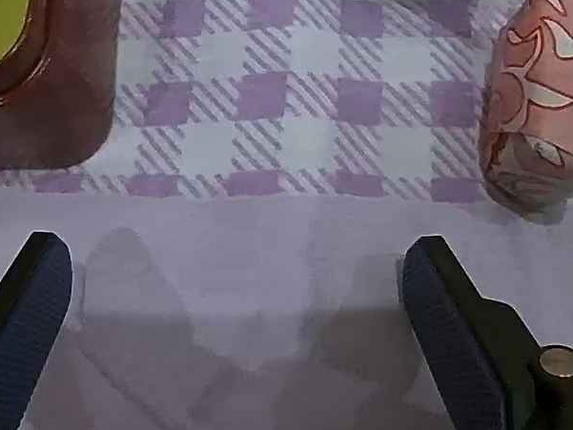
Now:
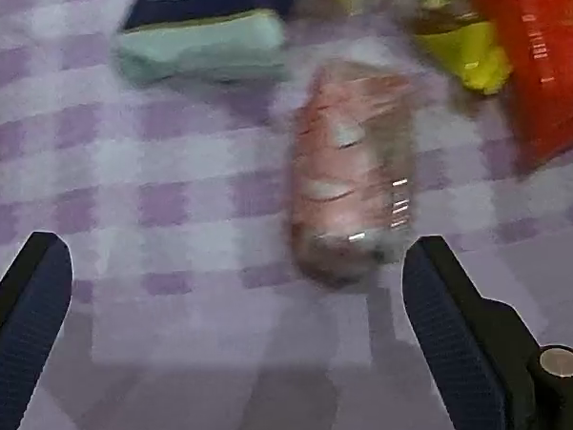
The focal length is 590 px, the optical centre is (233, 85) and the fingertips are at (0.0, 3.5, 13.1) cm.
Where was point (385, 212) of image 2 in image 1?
out of view
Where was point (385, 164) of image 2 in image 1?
out of view
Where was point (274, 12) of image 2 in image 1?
out of view
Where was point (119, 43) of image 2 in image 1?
out of view
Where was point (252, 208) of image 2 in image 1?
[447, 118]
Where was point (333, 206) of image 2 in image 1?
[554, 115]
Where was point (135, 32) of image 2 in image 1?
out of view
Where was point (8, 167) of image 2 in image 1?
[186, 43]
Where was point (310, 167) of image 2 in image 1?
[533, 73]
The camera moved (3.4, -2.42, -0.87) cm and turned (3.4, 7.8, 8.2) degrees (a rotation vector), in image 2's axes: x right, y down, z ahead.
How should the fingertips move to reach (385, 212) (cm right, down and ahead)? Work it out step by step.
Match in image 1: out of view, so can't triangulate
Estimated depth ≈ 13.9 cm
Right of the camera ≈ 3.7 cm
Down from the camera ≈ 3.1 cm
Offset = (right, down, depth) − fingertips = (3.7, 3.1, 13.9) − (0.0, 3.5, 13.1) = (3.7, -0.4, 0.8) cm
Between the fingers? maybe
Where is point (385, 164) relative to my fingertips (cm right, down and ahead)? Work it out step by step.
Match in image 1: out of view, so can't triangulate
Estimated depth ≈ 14.4 cm
Right of the camera = (x − centre x) × depth ÷ focal length = (385 − 233) × 14.4 ÷ 590 = 3.7 cm
Down from the camera = (y − centre y) × depth ÷ focal length = (164 − 85) × 14.4 ÷ 590 = 1.9 cm
Offset = (right, down, depth) − fingertips = (3.7, 1.9, 14.4) − (0.0, 3.5, 13.1) = (3.7, -1.6, 1.3) cm
Between the fingers? no
